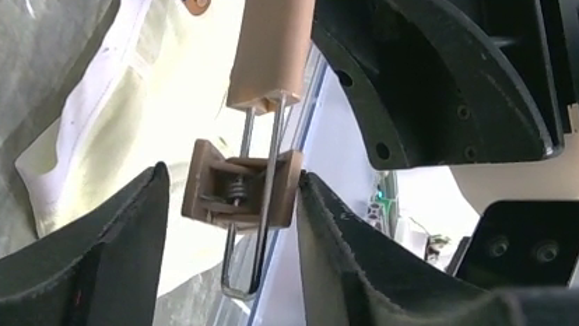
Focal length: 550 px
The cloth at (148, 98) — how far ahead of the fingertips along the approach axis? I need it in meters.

0.087m more.

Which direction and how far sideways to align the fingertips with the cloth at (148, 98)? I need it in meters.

Best guess: 0.044m left.

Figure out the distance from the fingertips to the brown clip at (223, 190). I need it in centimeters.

Roughly 0.5cm.

